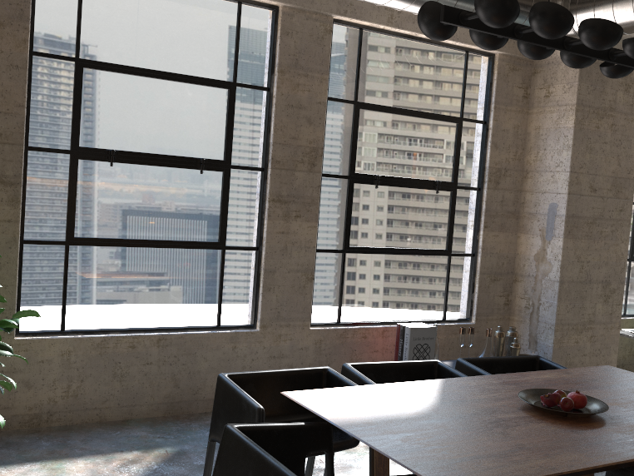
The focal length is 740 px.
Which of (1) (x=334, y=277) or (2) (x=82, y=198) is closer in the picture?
(2) (x=82, y=198)

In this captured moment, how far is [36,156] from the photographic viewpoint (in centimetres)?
499

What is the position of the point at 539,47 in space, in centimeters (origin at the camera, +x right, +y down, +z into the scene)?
(108, -93, 356)

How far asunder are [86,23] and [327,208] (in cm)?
231

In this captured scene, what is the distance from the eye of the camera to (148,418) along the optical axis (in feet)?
17.9

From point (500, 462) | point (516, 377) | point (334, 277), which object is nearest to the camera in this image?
point (500, 462)

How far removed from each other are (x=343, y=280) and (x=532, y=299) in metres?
1.94

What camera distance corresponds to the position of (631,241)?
806cm

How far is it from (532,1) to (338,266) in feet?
8.82

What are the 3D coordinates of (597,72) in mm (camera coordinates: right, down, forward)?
(2554, -1502, 6642)

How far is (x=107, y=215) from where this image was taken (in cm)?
526

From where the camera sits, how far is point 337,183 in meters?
6.15

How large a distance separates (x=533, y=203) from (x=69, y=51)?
4.29 m

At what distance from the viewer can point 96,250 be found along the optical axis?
5239 mm

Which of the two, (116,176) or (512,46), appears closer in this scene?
(116,176)

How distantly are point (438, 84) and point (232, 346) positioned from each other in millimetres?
2941

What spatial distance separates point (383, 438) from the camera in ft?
9.91

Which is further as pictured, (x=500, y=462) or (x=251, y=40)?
(x=251, y=40)

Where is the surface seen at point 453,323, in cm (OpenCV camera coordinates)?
(127, 80, 686)

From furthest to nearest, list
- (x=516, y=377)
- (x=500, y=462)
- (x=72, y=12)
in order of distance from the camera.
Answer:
(x=72, y=12), (x=516, y=377), (x=500, y=462)

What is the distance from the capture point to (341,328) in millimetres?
6216

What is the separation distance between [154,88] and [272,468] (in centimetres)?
340

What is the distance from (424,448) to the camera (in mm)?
2922
